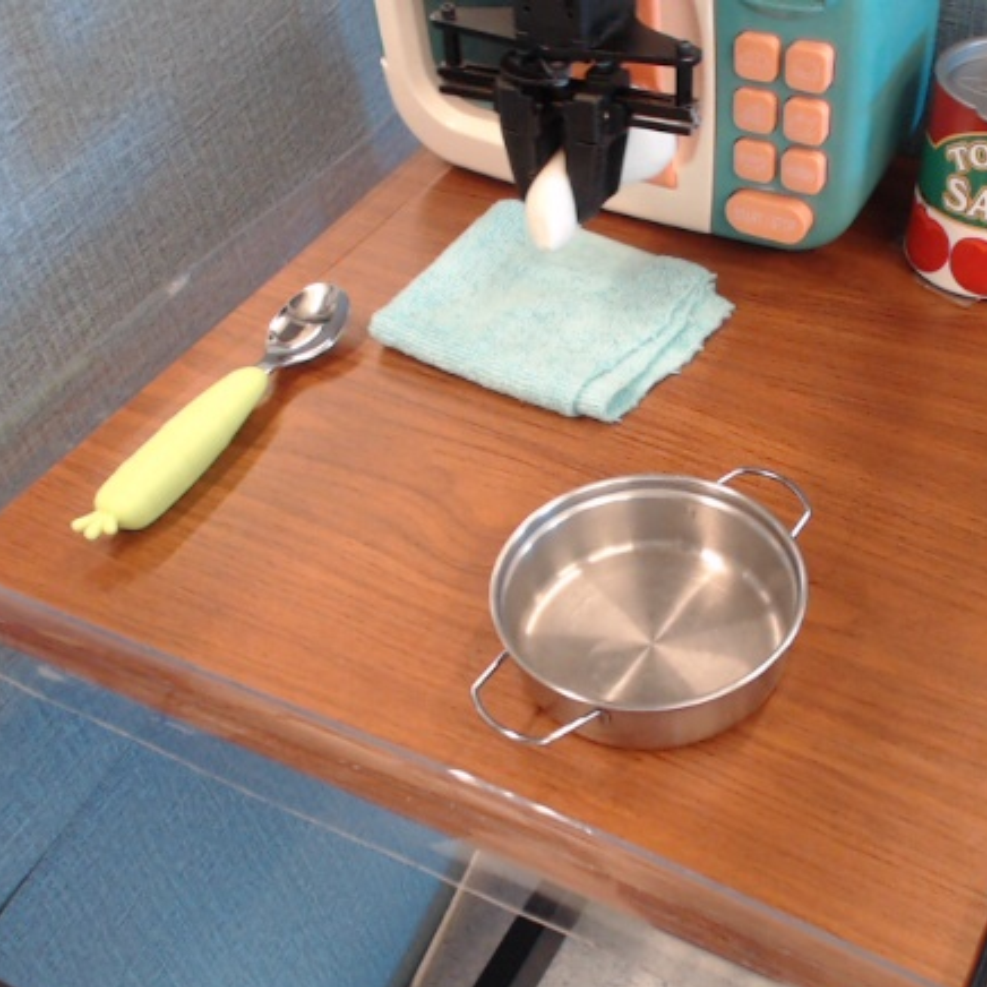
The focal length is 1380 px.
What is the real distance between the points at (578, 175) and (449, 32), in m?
0.07
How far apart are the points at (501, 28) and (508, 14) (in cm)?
1.2
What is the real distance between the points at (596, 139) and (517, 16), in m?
0.05
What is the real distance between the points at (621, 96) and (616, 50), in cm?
1.8
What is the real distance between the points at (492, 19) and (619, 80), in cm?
5.3
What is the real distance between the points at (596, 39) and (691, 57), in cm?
3.6
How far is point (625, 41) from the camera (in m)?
0.48
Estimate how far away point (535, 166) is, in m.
0.52
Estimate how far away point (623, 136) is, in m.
0.52
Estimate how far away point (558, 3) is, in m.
0.47
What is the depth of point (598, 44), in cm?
48.3
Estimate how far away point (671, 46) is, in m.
0.48
